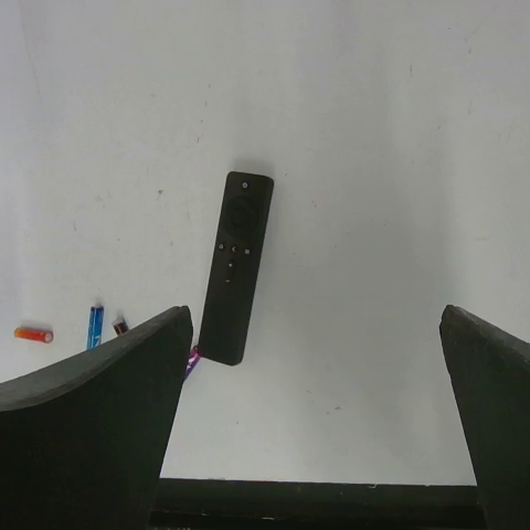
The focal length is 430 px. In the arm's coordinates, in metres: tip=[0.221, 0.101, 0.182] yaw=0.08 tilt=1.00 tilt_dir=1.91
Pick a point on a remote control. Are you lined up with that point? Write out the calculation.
Remote control: at (248, 192)
Where the gripper would land if it went straight down: (405, 304)
Offset right in the picture ≈ -0.115 m
Offset up in the picture ≈ 0.087 m
Picture right, in the arm's axes = (cos(yaw), sin(yaw)) = (cos(0.08), sin(0.08)) = (0.997, 0.080)
Picture up, in the arm's axes = (-sin(yaw), cos(yaw)) = (-0.080, 0.997)
Move = offset right * picture right + offset up * picture up = -0.115 * (0.997, 0.080) + 0.087 * (-0.080, 0.997) = (-0.122, 0.078) m
Target = tip + move = (0.221, 0.101) + (-0.122, 0.078) = (0.099, 0.179) m
Length of the move = sqrt((-0.122)^2 + 0.078^2) = 0.145 m
Lined up (within 0.02 m)? 0.145 >= 0.02, so no
